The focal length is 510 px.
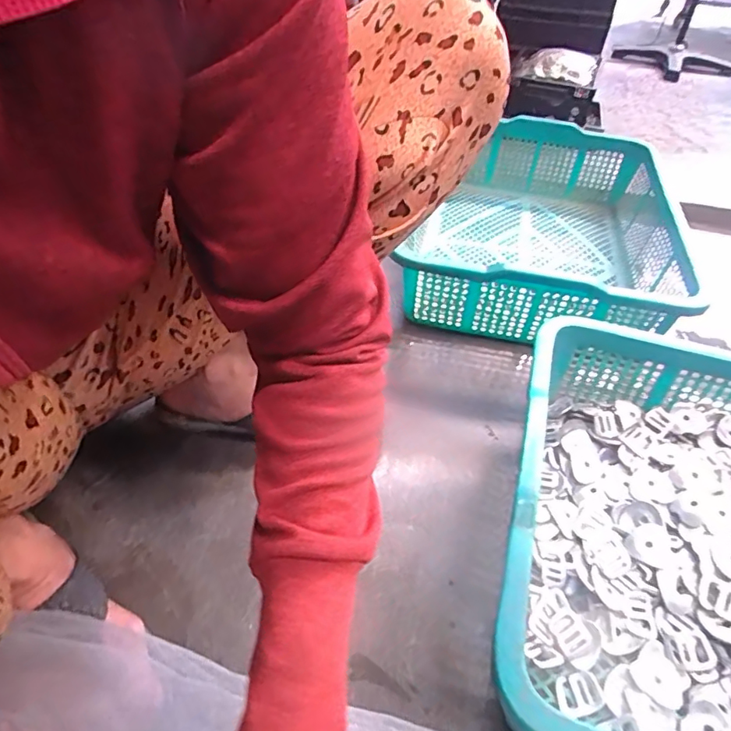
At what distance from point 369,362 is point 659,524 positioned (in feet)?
1.07

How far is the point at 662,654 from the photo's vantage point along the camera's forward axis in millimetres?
396

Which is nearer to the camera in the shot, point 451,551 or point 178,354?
point 178,354

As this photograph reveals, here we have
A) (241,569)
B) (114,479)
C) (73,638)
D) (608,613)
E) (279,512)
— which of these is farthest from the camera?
(114,479)

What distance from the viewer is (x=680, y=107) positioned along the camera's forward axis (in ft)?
6.90

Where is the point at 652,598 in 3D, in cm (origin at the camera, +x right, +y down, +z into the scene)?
(23.4, 18.9, 41.5)

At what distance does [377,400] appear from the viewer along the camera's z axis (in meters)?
0.29

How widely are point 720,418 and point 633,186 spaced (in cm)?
49.9

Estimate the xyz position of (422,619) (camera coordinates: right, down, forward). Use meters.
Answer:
(0.047, 0.207, 0.426)

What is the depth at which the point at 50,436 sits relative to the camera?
0.34m

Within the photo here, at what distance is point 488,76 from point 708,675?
452 mm

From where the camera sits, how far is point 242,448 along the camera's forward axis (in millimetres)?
547

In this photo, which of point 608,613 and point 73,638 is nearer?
point 73,638

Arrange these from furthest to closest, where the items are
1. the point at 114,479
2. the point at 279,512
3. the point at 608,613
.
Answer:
the point at 114,479, the point at 608,613, the point at 279,512

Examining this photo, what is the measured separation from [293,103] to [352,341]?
0.13m

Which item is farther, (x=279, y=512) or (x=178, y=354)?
(x=178, y=354)

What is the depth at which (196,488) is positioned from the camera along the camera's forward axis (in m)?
0.51

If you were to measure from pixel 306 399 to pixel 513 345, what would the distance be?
1.466ft

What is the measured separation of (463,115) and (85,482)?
46.7cm

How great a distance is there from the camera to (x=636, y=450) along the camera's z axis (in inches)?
19.49

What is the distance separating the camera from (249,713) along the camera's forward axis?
0.22m

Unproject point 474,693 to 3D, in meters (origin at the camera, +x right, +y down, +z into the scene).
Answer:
(0.082, 0.245, 0.390)

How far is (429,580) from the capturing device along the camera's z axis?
448 mm
